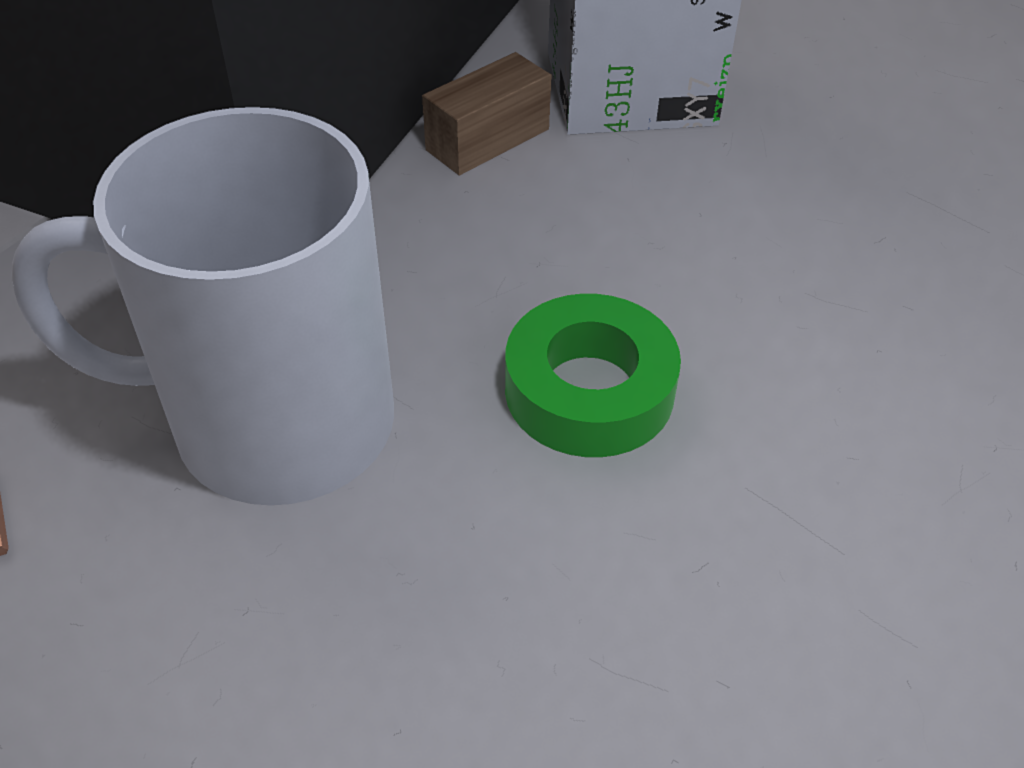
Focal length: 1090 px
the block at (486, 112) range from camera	46 centimeters
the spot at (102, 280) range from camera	43 centimeters
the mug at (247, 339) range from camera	30 centimeters
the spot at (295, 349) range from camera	31 centimeters
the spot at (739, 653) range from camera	32 centimeters
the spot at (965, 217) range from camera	46 centimeters
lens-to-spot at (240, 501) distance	36 centimeters
